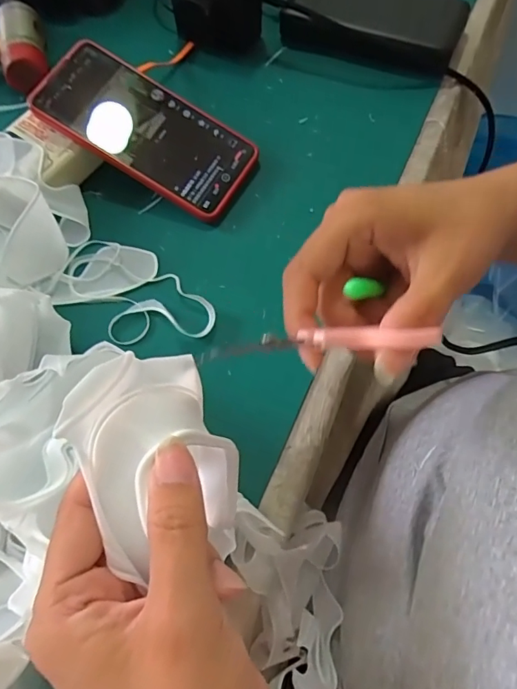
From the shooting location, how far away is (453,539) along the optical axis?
223 mm

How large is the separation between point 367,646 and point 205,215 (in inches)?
12.01

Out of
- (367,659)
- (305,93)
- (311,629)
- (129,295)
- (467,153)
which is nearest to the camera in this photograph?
(367,659)

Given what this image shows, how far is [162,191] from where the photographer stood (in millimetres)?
370

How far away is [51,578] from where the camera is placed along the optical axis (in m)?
0.166

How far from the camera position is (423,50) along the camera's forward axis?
40.8 centimetres

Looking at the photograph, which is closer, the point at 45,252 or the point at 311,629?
the point at 311,629

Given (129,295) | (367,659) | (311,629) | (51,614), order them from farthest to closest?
(129,295)
(311,629)
(367,659)
(51,614)

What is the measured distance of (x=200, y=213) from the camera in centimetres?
37.2

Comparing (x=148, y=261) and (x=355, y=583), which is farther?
(x=148, y=261)

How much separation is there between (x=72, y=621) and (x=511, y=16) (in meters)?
1.130

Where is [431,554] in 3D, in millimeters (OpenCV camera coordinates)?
(83, 102, 234)

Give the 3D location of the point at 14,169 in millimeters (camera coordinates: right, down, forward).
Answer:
(-185, -133, 367)

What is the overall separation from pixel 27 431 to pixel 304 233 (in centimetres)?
23.9

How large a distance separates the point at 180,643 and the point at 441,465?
20.0 cm

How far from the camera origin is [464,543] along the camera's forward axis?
21.4cm

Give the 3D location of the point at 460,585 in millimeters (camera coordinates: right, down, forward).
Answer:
(85, 101, 203)

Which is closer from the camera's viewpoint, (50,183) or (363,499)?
(363,499)

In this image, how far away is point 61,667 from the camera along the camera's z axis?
156 mm

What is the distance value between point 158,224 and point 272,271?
0.100m

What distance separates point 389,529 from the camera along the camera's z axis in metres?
0.298

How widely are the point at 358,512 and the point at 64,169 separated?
33.3 centimetres

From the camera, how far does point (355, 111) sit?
41.2 cm
